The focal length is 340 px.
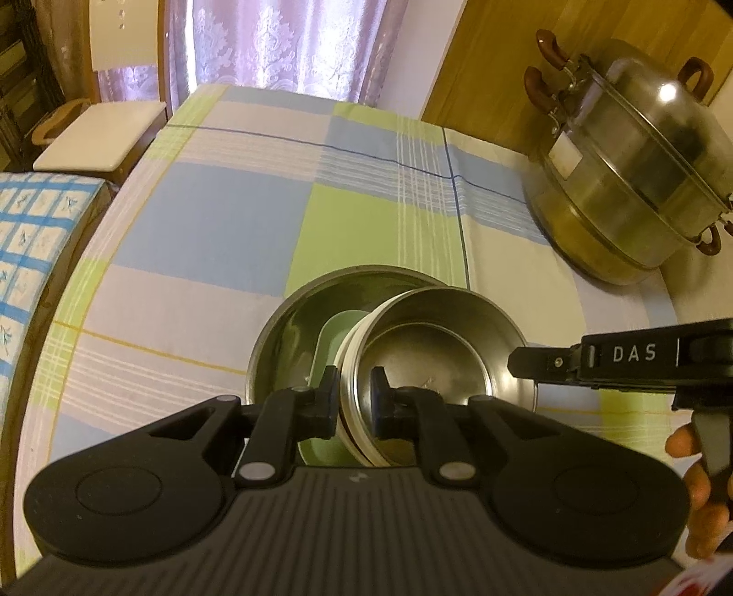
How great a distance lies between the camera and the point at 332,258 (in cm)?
32.4

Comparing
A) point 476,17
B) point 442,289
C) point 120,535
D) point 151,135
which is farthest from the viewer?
point 151,135

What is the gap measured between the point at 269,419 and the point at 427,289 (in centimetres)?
12.4

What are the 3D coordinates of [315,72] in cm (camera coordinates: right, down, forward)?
(-17.8, -91.2, 121.0)

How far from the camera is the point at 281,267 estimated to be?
0.306m

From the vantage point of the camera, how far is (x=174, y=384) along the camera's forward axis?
0.760ft

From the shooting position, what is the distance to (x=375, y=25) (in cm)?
99.4

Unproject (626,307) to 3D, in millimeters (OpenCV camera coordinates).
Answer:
(398, 25, 389)

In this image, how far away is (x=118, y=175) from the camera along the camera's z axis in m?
0.782

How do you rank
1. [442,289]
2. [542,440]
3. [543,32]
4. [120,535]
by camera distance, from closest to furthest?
[120,535]
[542,440]
[442,289]
[543,32]

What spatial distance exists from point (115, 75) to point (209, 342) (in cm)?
169.7

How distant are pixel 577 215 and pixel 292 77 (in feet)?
4.364

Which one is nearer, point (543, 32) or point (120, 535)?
point (120, 535)

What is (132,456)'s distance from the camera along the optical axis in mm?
55

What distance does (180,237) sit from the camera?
29.7cm

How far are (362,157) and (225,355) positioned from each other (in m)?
0.293

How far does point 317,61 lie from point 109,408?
1.411m

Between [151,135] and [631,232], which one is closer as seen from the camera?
[631,232]

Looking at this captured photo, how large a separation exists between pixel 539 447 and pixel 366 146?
430mm

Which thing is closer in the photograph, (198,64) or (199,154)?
(199,154)

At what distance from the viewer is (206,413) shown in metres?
0.085

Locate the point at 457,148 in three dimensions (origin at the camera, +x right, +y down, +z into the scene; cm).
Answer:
(15.1, -21.6, 47.3)

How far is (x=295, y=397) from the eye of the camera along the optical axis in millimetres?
99
